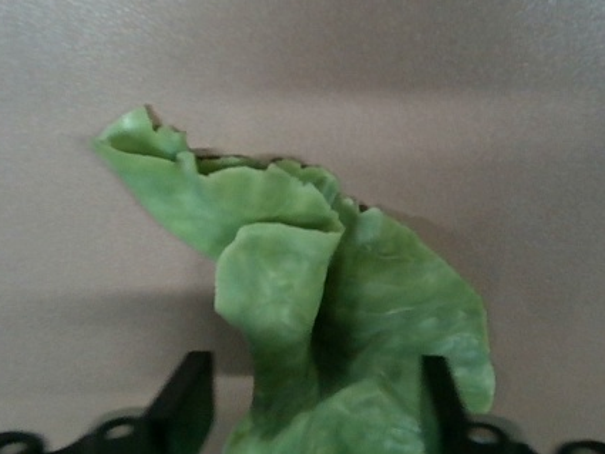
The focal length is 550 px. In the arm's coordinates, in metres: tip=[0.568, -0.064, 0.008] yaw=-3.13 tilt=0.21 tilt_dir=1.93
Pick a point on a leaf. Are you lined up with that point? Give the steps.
Leaf: at (330, 296)
Spot straight below the gripper: (315, 396)
Error right in the picture ~ 0.005 m
Error up in the picture ~ 0.033 m
Picture right, in the arm's axes = (cos(yaw), sin(yaw)) = (cos(-3.13), sin(-3.13)) = (-1.000, -0.012)
Picture up, in the arm's axes = (-sin(yaw), cos(yaw)) = (0.012, -1.000)
Move = error right * picture right + error up * picture up = 0.005 * (-1.000, -0.012) + 0.033 * (0.012, -1.000) = (-0.005, -0.033) m
New position = tip + move = (0.568, -0.064) + (-0.005, -0.033) = (0.563, -0.097) m
Distance to move = sqrt((-0.005)**2 + (-0.033)**2) = 0.033 m
Lined up (within 0.02 m)? 0.033 >= 0.02, so no
